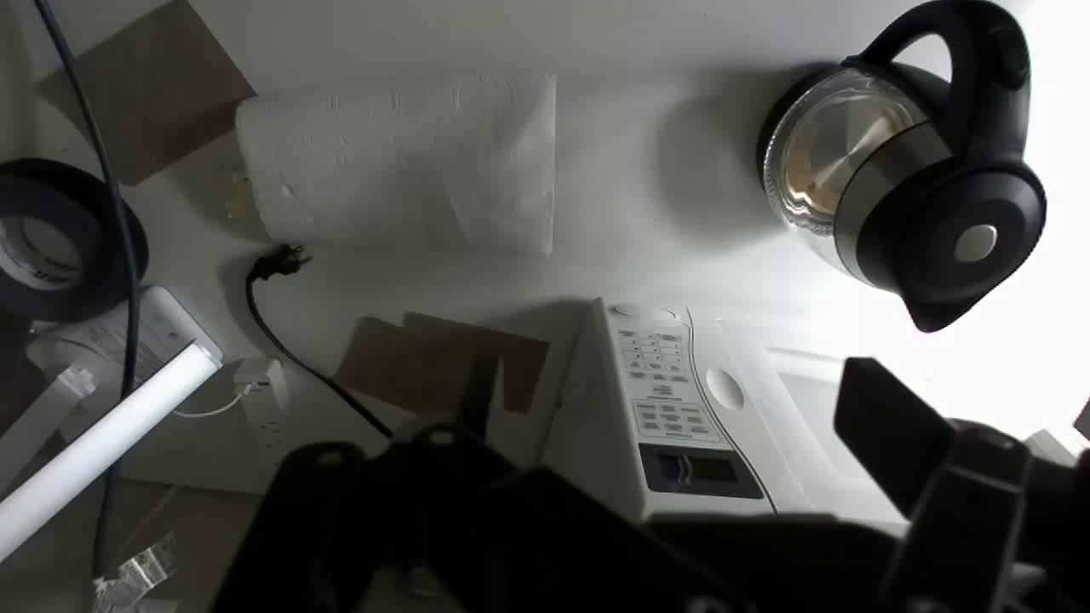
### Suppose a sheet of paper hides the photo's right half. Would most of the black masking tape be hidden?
No.

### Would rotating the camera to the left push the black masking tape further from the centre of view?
No.

